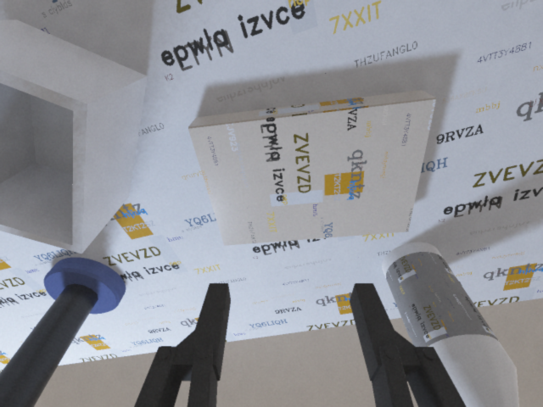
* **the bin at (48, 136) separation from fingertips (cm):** 25
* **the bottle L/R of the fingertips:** right
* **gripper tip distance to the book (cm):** 12
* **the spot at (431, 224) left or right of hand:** right
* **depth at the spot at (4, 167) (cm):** 22
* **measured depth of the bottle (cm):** 22
